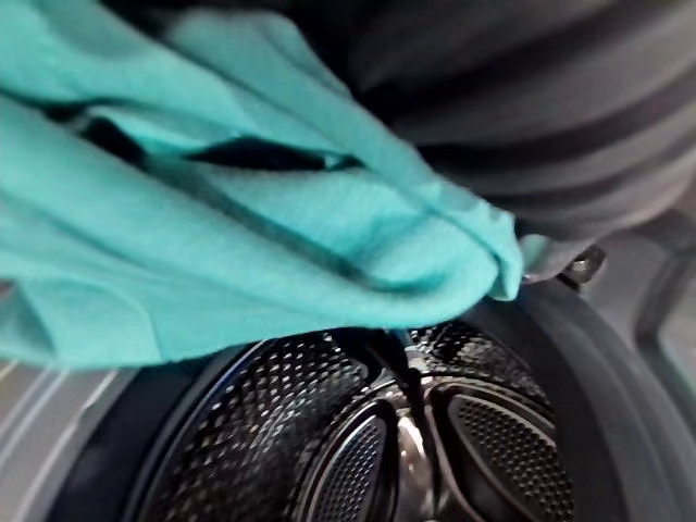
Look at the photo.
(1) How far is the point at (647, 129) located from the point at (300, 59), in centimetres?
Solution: roughly 8.6 cm
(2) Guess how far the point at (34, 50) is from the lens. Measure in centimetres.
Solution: roughly 6.2 cm
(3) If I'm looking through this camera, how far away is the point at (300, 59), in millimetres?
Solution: roughly 56 mm
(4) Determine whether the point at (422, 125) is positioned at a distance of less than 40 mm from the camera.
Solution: nope
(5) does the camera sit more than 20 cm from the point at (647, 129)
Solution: nope
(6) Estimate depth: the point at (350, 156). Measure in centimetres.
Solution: roughly 6.8 cm
